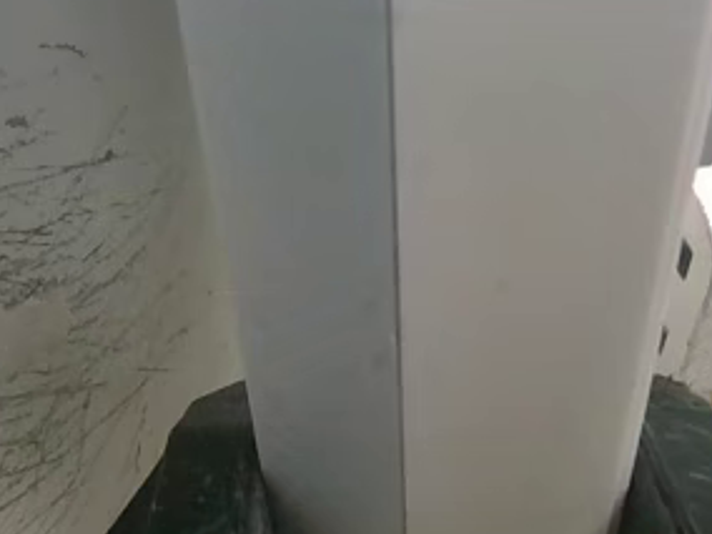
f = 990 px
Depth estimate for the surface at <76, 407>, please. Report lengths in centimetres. Roughly 13.7cm.
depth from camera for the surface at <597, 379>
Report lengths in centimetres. Estimated at 6.4cm.
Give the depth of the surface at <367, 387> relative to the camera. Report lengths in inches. Somewhere near 2.5in.
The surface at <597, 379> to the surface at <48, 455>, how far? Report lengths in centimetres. Somewhere around 9.3cm.
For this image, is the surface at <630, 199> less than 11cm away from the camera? Yes.
